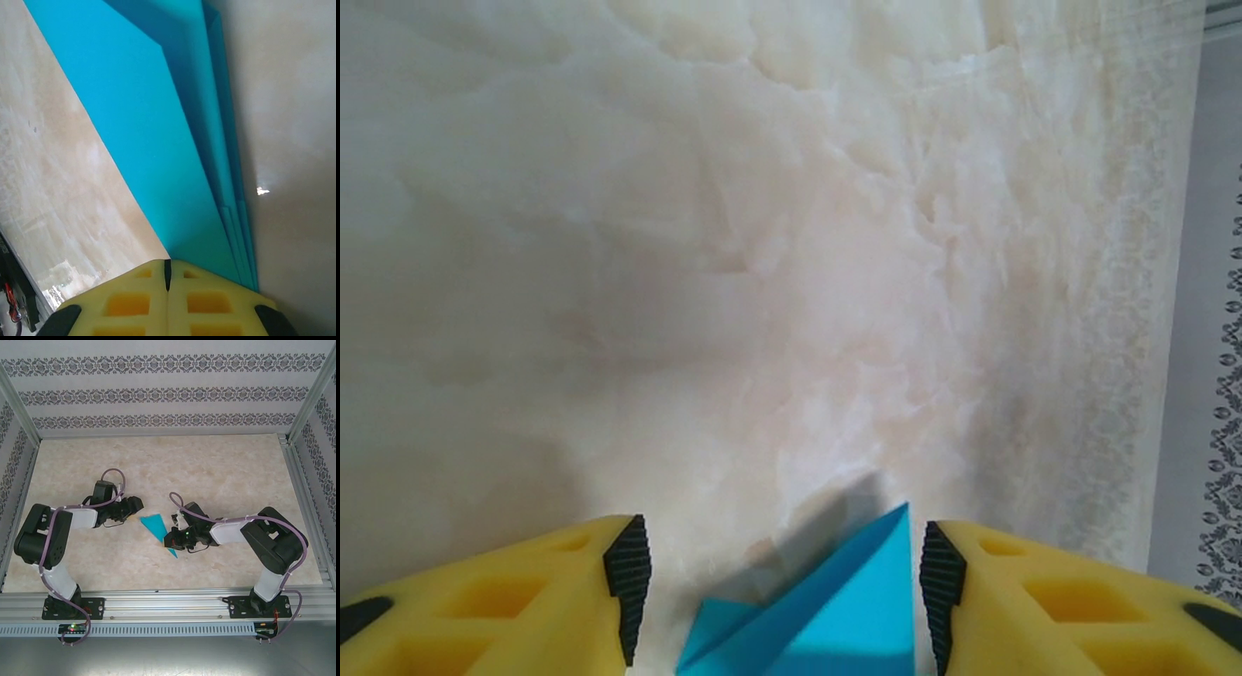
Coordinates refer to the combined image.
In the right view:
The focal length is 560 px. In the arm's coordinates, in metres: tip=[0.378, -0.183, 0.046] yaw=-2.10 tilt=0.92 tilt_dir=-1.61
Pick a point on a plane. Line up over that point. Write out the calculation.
Plane: at (819, 620)
Where the gripper would land: (674, 502)
Offset right in the image ~ 0.032 m
Offset up in the image ~ -0.035 m
Image right, in the arm's axes = (cos(yaw), sin(yaw)) = (cos(-2.10), sin(-2.10)) = (-0.505, -0.863)
Image up, in the arm's axes = (-sin(yaw), cos(yaw)) = (0.863, -0.505)
Move = offset right * image right + offset up * image up = 0.032 * (-0.505, -0.863) + (-0.035) * (0.863, -0.505) = (-0.046, -0.010) m
Target = tip + move = (0.378, -0.183) + (-0.046, -0.010) = (0.332, -0.193) m
Distance to move = sqrt((-0.046)**2 + (-0.010)**2) = 0.047 m
Lined up to begin with (within 0.02 m)? 0.047 >= 0.02, so no
